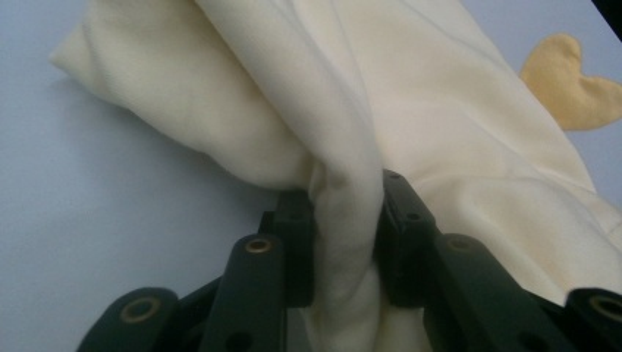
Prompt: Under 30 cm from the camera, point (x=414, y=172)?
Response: yes

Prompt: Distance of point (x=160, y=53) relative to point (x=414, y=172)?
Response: approx. 9.2 cm

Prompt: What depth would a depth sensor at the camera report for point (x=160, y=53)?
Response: approx. 7.9 cm

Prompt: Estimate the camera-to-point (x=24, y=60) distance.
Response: approx. 9.3 cm

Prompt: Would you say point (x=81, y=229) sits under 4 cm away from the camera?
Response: no

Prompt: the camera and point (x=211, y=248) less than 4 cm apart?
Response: no

